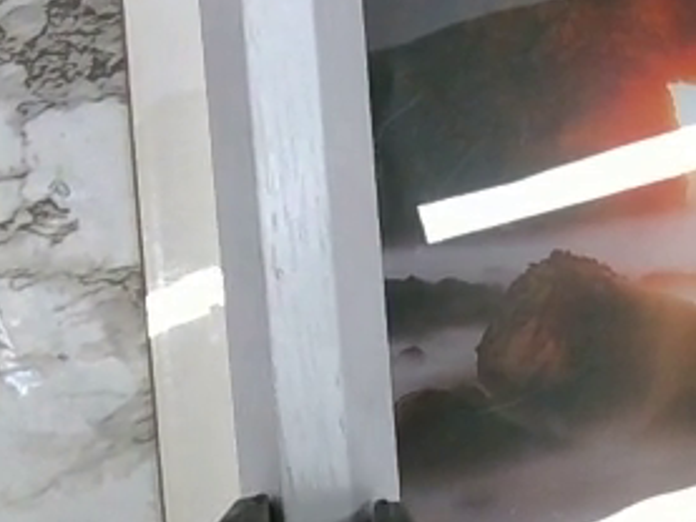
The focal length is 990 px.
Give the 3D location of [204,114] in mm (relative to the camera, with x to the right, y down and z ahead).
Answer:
(-36, -36, 255)

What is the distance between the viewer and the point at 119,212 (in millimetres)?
254

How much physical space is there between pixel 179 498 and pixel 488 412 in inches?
3.29

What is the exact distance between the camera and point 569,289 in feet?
0.856

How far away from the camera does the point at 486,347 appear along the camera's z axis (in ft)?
0.846

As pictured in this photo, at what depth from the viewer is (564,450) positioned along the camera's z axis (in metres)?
0.258

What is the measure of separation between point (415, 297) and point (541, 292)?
0.034 meters

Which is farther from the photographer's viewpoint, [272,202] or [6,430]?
[6,430]

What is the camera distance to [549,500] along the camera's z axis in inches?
10.11

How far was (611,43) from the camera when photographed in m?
0.266

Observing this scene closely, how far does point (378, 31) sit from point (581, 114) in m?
0.057

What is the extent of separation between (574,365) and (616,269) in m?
0.028

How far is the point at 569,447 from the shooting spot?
258 mm

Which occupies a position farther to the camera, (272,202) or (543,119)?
(543,119)

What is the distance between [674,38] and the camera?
0.268 metres

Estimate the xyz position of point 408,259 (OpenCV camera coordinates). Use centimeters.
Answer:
(1.6, 0.0, 25.6)

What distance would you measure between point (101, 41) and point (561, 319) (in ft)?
0.450

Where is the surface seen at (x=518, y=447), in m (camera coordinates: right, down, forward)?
(0.045, 0.050, 0.257)

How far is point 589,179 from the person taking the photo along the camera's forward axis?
0.263 meters

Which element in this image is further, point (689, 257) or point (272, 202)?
point (689, 257)

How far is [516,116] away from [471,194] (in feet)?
0.077
